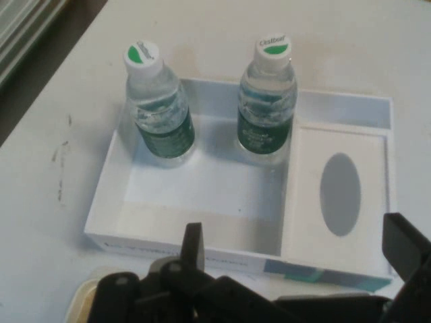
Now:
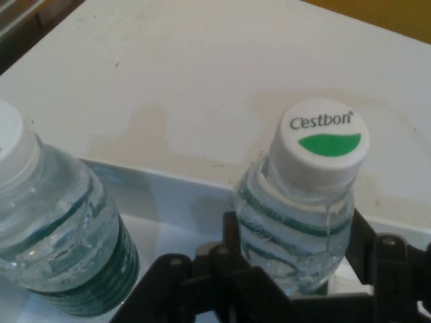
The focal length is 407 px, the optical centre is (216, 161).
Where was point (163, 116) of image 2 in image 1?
[192, 53]
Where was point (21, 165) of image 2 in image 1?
[159, 65]
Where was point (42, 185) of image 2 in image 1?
[164, 75]
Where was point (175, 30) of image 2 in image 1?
out of view
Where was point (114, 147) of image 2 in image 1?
hidden
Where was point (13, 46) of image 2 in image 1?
[64, 15]
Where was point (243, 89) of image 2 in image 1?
[243, 29]
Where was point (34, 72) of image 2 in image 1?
[103, 32]
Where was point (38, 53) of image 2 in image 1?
[103, 19]
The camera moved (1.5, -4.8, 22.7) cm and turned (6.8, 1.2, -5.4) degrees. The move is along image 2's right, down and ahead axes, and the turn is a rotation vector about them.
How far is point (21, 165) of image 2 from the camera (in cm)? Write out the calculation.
Match in image 1: (159, 65)
Lens distortion: small
Without the rotation = (159, 65) rotated by (-6.8, -1.2, 5.4) degrees = (158, 109)
Parallax in x = 158 - 21 = 137 px
Pixels from centre = 158 - 216 = -58 px
Depth = (focal length * move right - pixels from centre * move ahead) / parallax = (407 * 1.5 - (-58) * 22.7) / 137 = (610.5 - (-1316.6)) / 137 = 1927.1 / 137 = 14.1 cm
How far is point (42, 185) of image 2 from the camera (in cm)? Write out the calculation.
Match in image 1: (164, 75)
Lens distortion: small
Without the rotation = (164, 75) rotated by (-6.8, -1.2, 5.4) degrees = (162, 119)
Parallax in x = 162 - 42 = 120 px
Pixels from centre = 162 - 216 = -54 px
Depth = (focal length * move right - pixels from centre * move ahead) / parallax = (407 * 1.5 - (-54) * 22.7) / 120 = (610.5 - (-1225.8)) / 120 = 1836.3 / 120 = 15.3 cm
